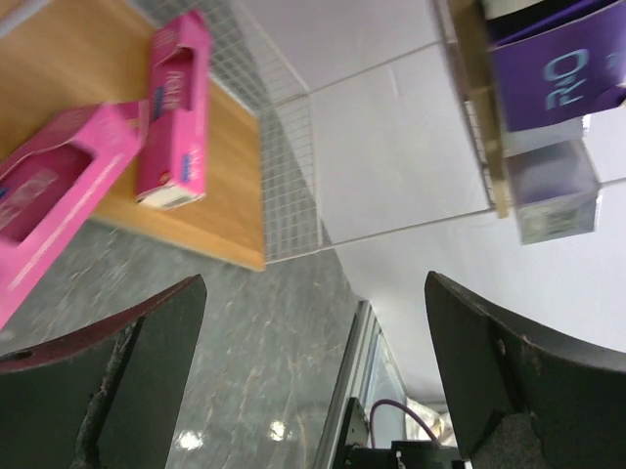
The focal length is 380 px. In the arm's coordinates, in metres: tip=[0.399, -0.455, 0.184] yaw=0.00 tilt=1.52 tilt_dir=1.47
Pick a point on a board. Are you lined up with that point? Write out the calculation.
Board: pixel (235, 186)
Where the gripper would land if lowered vertically: (59, 343)
Gap right in the image ≈ 0.108 m
Gap up in the image ≈ 0.191 m
Image right, in the arm's axes = (cos(yaw), sin(yaw)) = (cos(0.00), sin(0.00)) = (1.000, 0.000)
Image up, in the arm's axes = (-sin(yaw), cos(yaw)) = (0.000, 1.000)
Move = gap right × image right + gap up × image up = 0.108 × (1.000, 0.000) + 0.191 × (0.000, 1.000) = (0.108, 0.191) m
Goal = tip + move = (0.399, -0.455) + (0.108, 0.191) = (0.507, -0.264) m
Length of the move = √(0.108² + 0.191²) = 0.219 m
Lined up (within 0.02 m)? 0.219 ≥ 0.02, so no
